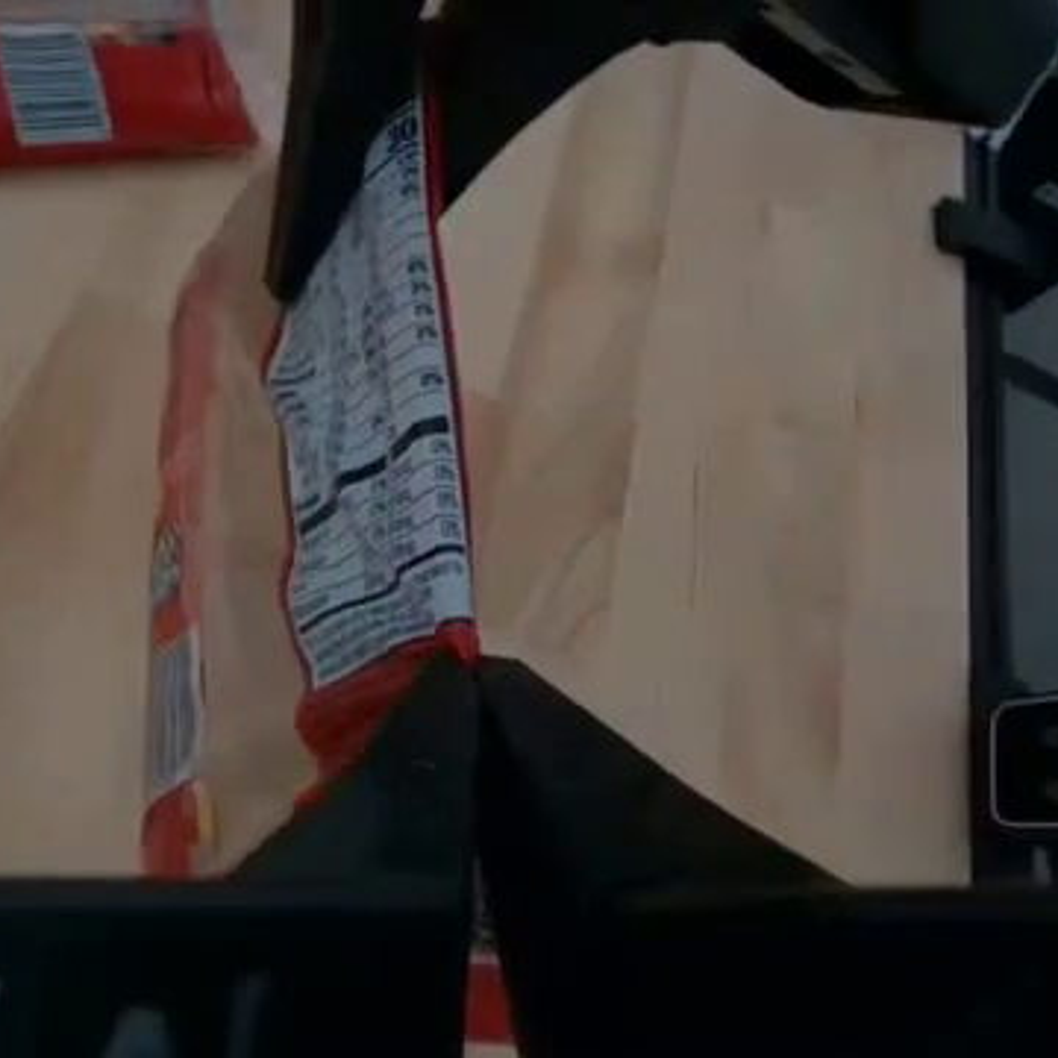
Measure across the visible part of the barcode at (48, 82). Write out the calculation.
Actual size ≈ 2.7 cm
Edge pixels: (7, 91), (96, 73)
Size in the image = √((96 − 7)² + (91 − 73)²) = 91 px
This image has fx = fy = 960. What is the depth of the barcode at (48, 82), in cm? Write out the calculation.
Distance from the camera = focal length × actual size / size in the image = 960 × 2.7 / 91 = 28.5 cm
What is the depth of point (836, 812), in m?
0.31
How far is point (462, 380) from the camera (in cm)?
31.9
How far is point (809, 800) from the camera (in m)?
0.31
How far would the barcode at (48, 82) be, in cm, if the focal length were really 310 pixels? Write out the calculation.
Distance from the camera = focal length × actual size / size in the image = 310 × 2.7 / 91 = 9.2 cm
